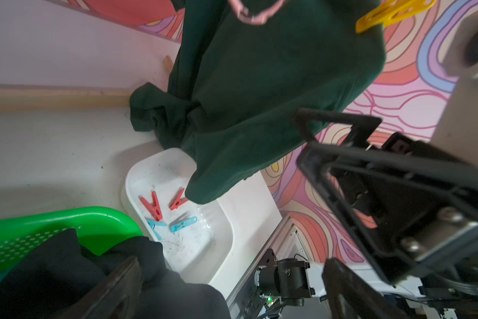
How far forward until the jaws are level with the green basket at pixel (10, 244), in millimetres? 69 millimetres
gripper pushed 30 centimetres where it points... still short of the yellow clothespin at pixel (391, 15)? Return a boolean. false
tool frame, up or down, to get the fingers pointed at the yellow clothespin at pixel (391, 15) up
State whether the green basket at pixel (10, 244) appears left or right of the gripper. left
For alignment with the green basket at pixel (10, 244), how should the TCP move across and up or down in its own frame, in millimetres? left: 219 millimetres and down: 64 millimetres
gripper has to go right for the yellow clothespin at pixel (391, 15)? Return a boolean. true
